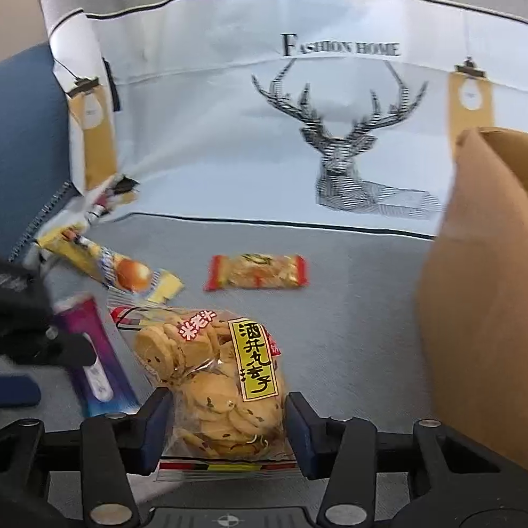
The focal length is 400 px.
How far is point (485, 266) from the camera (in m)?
0.146
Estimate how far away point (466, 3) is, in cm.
28.4
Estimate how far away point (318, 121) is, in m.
0.371
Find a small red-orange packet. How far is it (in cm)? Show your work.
Position in the image: (249, 271)
Endpoints: (209, 272), (306, 269)
Apparent span = √((306 - 209)² + (272 - 269)²) = 97 px
Physical span ≈ 6.8 cm
Depth = focal length × physical span / apparent span = 400 × 6.8 / 97 = 28.0 cm
